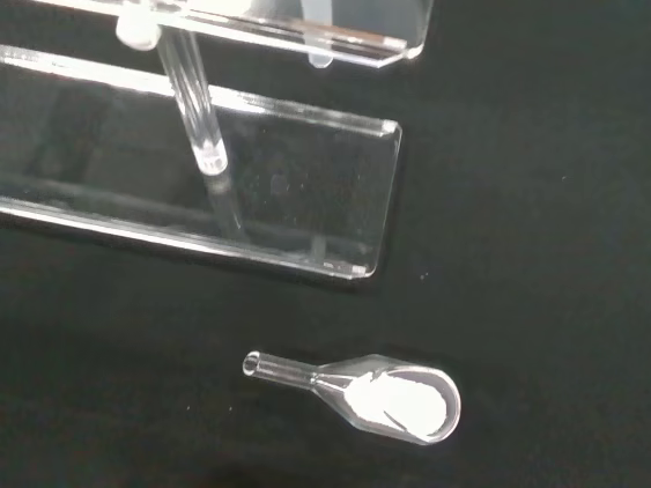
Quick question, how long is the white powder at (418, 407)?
It measures roughly 50 millimeters.
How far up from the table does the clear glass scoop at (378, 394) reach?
Its top is 19 millimeters up.
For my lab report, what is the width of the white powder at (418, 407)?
23 millimeters, roughly.
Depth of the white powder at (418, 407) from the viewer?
It's about 343 millimeters away.
